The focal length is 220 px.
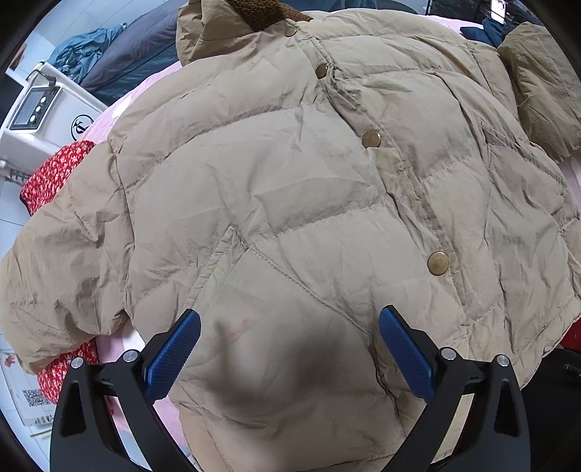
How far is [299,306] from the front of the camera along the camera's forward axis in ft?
0.460

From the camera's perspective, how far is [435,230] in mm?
138

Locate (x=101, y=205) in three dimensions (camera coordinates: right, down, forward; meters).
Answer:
(-0.206, -0.041, 0.178)

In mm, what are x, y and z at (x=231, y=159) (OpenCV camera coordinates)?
(-43, -63, 158)

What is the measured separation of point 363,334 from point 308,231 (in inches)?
3.08

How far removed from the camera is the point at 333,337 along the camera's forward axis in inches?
5.25

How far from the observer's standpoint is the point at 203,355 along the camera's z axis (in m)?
0.143

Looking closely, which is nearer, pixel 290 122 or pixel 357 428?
pixel 357 428

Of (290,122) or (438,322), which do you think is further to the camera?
(290,122)

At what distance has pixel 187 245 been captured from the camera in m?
0.158

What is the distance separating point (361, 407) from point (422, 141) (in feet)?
0.674

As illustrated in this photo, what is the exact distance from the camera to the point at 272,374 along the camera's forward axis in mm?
132

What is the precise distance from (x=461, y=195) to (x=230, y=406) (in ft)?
0.797

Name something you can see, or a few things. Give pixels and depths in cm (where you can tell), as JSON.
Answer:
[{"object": "brown fleece collar", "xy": [261, 14]}, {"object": "tan puffer jacket", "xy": [290, 203], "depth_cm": 14.9}, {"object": "white appliance", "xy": [36, 108]}, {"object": "red floral cloth", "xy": [50, 174]}]

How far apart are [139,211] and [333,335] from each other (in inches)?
7.91

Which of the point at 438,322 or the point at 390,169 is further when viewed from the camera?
the point at 390,169

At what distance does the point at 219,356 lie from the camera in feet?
0.461

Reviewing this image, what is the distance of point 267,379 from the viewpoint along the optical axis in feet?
0.432
